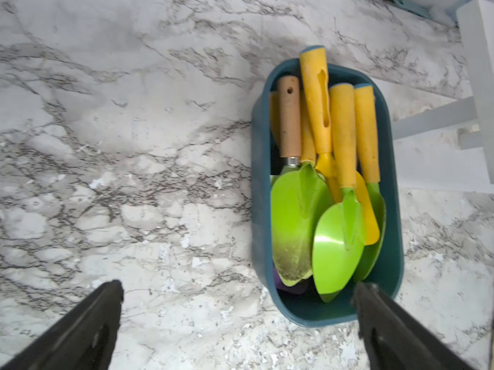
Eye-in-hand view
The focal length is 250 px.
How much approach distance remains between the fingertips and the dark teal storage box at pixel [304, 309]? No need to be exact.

Around 3 in

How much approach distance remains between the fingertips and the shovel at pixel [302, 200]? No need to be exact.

Around 5 in

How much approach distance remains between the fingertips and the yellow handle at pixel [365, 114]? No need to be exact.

Around 8 in

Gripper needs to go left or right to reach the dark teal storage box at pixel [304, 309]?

Right

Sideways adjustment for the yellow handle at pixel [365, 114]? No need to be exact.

5 in to the right

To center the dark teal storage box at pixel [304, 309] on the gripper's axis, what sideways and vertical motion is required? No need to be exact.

3 in to the right, 6 in down

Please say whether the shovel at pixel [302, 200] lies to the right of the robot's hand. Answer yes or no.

Yes

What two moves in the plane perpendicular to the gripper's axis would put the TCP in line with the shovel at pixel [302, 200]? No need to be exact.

2 in to the right, 2 in down

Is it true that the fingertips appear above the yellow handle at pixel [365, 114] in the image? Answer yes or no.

No

